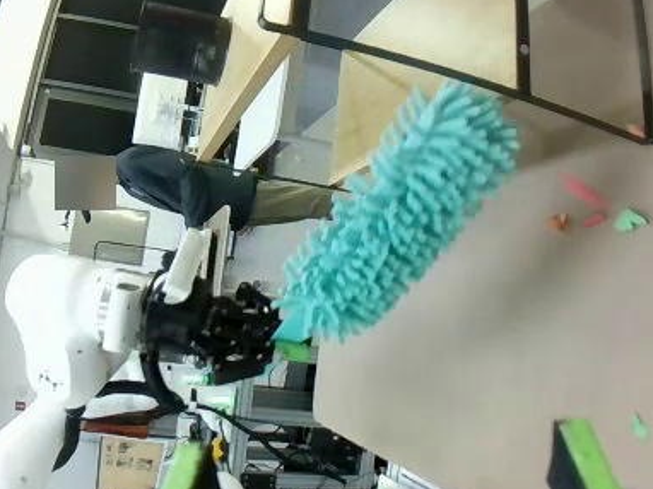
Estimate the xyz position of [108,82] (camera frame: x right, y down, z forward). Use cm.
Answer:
(-217.5, -164.5, 585.6)

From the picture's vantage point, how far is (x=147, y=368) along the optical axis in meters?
0.60

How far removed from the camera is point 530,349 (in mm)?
631

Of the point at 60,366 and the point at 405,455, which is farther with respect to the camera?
the point at 405,455

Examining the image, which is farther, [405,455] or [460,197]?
[405,455]

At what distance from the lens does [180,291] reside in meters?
0.56

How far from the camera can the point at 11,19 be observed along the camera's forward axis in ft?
17.08

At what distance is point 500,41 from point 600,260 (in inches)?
8.93

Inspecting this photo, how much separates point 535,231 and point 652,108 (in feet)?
0.67

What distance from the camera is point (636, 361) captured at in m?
0.47

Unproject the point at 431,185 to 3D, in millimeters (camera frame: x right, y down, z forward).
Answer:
(77, -44, 452)

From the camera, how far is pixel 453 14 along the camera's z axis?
1.745ft

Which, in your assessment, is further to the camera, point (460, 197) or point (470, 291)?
point (470, 291)

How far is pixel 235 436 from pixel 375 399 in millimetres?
1333

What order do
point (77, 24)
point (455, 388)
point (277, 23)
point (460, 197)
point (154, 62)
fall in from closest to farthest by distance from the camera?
point (277, 23), point (460, 197), point (154, 62), point (455, 388), point (77, 24)

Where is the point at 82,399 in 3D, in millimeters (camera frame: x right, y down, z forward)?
(-261, 165, 617)

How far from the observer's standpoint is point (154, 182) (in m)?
2.34

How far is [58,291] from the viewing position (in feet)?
1.94

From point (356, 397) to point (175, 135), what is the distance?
15.387 ft

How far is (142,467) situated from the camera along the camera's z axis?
9.488 ft

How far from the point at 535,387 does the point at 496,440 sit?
91 millimetres

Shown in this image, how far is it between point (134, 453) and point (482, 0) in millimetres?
2918

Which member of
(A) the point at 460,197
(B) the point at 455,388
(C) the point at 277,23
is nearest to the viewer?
(C) the point at 277,23
